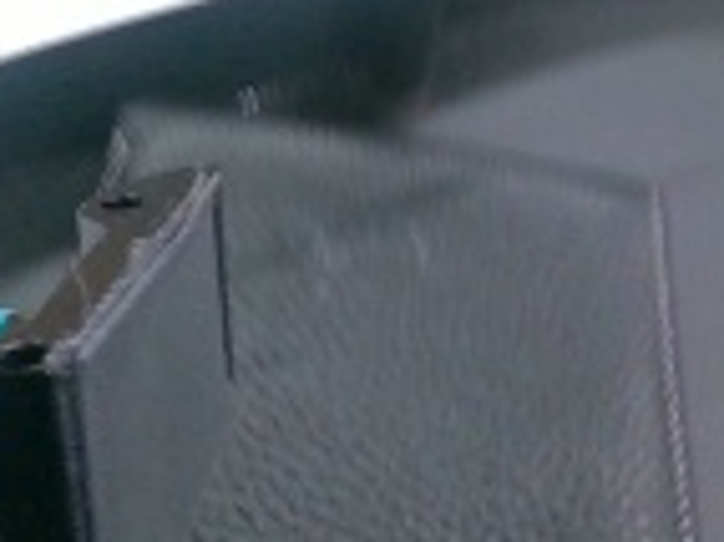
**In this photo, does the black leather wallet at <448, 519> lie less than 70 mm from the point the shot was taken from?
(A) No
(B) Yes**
A

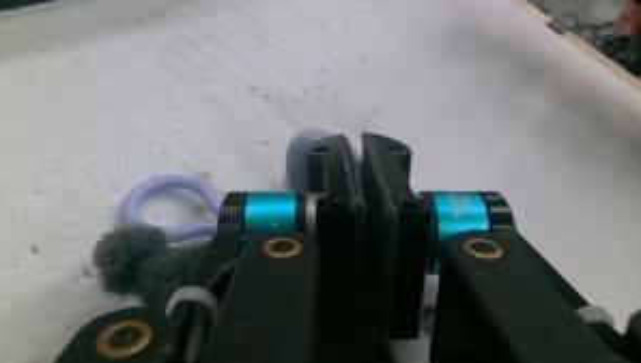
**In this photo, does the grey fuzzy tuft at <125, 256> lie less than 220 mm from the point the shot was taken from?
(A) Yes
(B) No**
A

